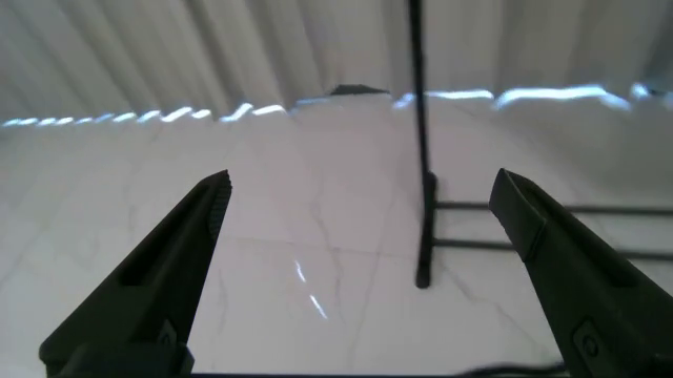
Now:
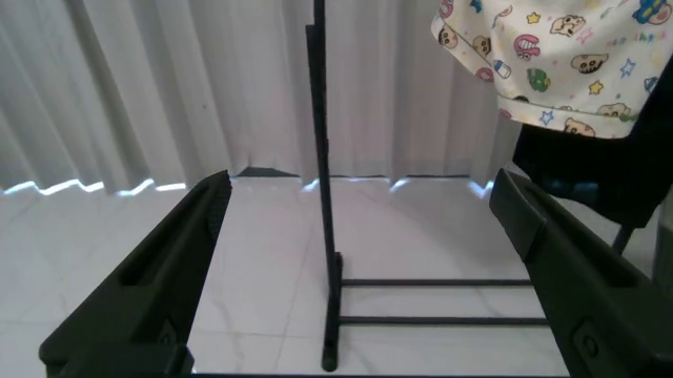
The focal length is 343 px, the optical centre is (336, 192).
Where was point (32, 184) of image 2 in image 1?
[157, 112]
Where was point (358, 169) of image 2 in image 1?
[456, 83]
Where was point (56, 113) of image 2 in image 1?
[162, 46]
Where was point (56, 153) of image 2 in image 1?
[168, 84]
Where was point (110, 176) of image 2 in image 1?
[213, 103]
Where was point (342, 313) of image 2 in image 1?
[436, 235]
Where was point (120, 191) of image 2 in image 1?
[222, 117]
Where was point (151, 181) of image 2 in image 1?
[249, 105]
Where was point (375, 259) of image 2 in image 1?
[474, 182]
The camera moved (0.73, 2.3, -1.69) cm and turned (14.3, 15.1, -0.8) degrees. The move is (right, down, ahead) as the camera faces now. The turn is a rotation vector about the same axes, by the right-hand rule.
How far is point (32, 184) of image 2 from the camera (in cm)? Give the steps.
In image 1: (157, 112)
Lens distortion: too large to triangulate
Estimated depth ≈ 164.4 cm
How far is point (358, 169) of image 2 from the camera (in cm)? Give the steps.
In image 1: (456, 83)
Lens distortion: small
With the camera's turn undone = (456, 83) rotated by (-14.3, -15.1, 0.8) degrees = (358, 177)
Parallax in y = 177 - 169 = 8 px, too small to triangulate
Estimated depth ≈ 160.8 cm
